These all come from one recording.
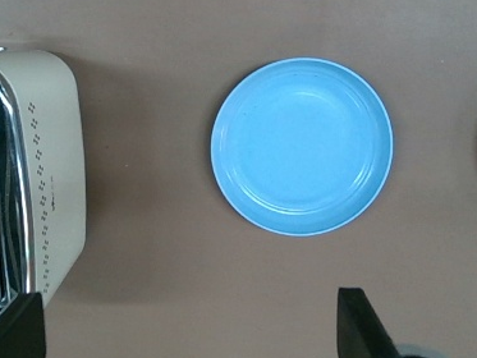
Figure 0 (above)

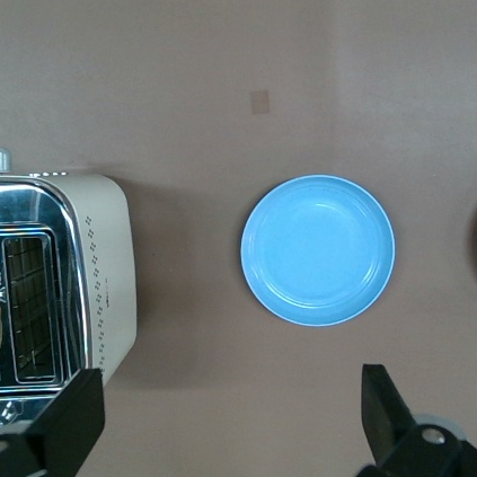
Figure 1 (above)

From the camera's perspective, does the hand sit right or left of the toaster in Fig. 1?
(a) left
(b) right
b
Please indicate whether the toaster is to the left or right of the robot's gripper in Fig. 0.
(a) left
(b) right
a
